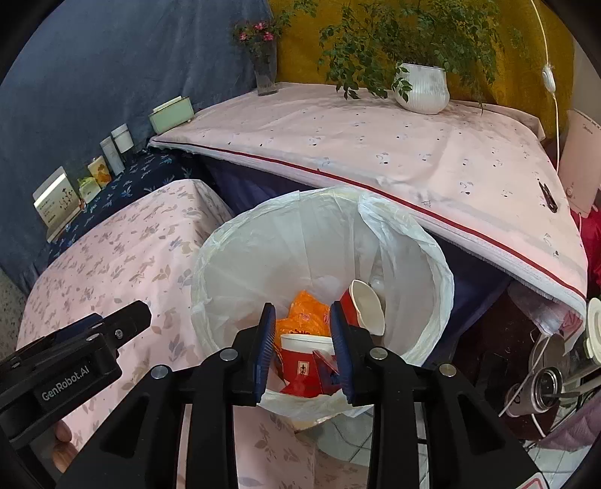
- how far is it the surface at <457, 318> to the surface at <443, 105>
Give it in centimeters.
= 54.8
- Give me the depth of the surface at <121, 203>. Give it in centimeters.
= 59.8
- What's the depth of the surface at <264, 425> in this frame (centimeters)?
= 17.7
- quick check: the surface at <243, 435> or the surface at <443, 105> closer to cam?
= surface at <243, 435>
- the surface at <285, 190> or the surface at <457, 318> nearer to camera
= surface at <457, 318>
